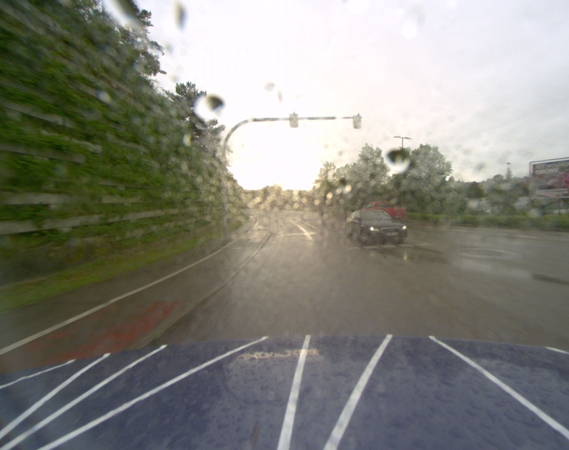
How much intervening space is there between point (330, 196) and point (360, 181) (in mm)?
17853

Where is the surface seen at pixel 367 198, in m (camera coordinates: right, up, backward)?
(11.44, 3.60, -31.63)

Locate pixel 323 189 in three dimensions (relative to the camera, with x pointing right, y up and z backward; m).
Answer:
(6.97, 6.04, -40.32)

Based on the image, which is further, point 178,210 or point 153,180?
point 178,210

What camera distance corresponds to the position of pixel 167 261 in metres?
8.40

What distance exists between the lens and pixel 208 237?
46.3 ft

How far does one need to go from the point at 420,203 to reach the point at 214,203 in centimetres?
1861

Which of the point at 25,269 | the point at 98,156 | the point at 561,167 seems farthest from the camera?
the point at 561,167

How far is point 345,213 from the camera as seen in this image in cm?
3574

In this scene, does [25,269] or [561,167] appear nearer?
[25,269]

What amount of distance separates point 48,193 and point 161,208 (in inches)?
184

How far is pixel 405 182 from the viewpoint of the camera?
82.6 feet

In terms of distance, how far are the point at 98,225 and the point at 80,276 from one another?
1.73 meters

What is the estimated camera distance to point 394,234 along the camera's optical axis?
9.31 m

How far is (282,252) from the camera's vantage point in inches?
380

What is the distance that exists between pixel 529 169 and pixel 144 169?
2014cm

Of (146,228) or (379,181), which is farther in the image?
(379,181)

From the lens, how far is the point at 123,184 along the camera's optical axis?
896cm

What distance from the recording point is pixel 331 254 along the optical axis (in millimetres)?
8582

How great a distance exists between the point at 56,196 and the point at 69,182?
0.46m

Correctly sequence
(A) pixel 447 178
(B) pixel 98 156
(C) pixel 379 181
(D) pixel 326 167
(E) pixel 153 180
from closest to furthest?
(B) pixel 98 156, (E) pixel 153 180, (A) pixel 447 178, (C) pixel 379 181, (D) pixel 326 167

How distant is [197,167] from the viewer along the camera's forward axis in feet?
62.1

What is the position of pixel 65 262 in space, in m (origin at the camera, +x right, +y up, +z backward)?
(-5.16, -0.88, -6.38)
